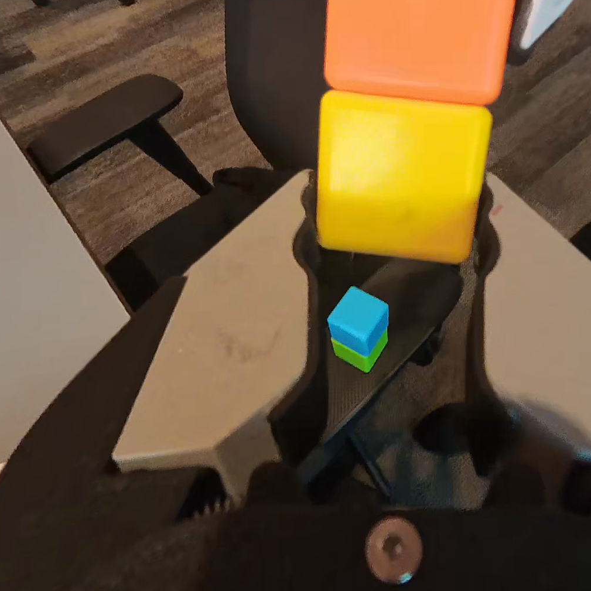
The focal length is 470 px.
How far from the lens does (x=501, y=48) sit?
9.3 cm

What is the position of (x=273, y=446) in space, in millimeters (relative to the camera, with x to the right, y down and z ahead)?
(-2, 21, 75)

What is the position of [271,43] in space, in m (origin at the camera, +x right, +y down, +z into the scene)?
(-0.033, -0.370, 0.664)

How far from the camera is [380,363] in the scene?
19.18 inches

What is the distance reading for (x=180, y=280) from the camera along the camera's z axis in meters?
0.100

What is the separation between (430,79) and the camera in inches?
3.94

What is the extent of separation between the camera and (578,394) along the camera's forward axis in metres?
0.066

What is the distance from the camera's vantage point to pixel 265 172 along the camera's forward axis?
787mm

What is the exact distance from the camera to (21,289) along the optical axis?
54.3 cm

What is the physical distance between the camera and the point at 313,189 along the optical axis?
12.5 cm

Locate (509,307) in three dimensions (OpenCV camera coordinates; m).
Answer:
(0.039, 0.002, 0.080)

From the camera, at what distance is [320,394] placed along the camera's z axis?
8.2 centimetres
